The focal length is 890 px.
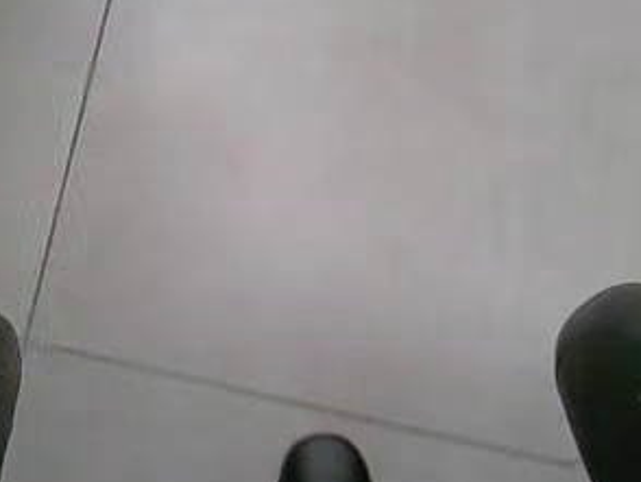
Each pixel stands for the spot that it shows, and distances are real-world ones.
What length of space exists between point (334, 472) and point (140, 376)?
156 mm

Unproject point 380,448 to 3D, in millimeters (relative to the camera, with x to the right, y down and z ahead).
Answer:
(42, 150, 645)

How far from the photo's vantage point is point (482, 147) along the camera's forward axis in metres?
0.686

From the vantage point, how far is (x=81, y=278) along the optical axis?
0.645 meters

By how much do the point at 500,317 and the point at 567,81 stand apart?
18.5 cm

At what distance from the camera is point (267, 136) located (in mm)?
672

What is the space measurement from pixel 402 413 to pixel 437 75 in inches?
9.95

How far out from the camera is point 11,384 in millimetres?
95

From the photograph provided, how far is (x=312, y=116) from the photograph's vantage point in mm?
677

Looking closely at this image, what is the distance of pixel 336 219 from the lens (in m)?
0.667

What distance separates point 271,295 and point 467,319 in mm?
144

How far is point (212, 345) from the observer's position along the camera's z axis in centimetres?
64.6

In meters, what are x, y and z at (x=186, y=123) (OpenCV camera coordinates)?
(-0.101, -0.087, 0.668)

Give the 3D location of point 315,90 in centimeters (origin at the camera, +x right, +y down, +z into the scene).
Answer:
(-0.6, -11.1, 68.0)

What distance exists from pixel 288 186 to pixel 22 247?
202 mm

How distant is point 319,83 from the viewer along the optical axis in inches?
26.83

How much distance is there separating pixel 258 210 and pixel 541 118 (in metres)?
0.223

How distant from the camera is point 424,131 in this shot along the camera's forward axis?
68.3 centimetres
